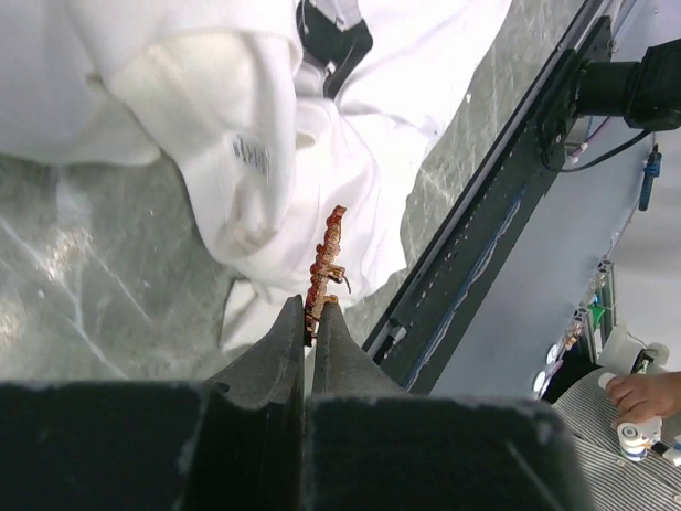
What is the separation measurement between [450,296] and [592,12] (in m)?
0.401

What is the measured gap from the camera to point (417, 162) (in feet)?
1.156

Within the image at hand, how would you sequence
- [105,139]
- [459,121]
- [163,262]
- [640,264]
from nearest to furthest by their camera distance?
[105,139], [163,262], [459,121], [640,264]

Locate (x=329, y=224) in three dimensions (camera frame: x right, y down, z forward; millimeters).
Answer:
(-4, -10, 145)

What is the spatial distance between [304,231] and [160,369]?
0.121 metres

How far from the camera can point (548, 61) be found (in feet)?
1.620

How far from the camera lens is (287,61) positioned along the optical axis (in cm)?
18.6

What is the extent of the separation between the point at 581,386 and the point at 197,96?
97.6cm

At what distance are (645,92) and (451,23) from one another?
0.894 ft

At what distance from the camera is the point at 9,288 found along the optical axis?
0.635 feet

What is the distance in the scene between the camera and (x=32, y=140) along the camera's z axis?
0.174m

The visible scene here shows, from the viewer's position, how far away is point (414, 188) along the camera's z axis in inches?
15.06

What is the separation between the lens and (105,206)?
21.3 cm

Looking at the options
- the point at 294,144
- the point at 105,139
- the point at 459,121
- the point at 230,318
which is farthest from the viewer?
the point at 459,121

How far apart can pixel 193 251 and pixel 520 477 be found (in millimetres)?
244

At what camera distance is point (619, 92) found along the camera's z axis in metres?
0.500

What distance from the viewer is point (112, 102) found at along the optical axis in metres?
0.180

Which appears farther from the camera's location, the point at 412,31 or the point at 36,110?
the point at 412,31

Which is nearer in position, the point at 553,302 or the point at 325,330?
the point at 325,330

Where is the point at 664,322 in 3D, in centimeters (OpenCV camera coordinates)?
(110.6, 22.9, 146.8)

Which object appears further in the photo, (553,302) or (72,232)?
(553,302)

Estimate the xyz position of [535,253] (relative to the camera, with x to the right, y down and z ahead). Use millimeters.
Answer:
(279, -3, 619)

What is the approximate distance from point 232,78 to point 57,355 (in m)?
0.163
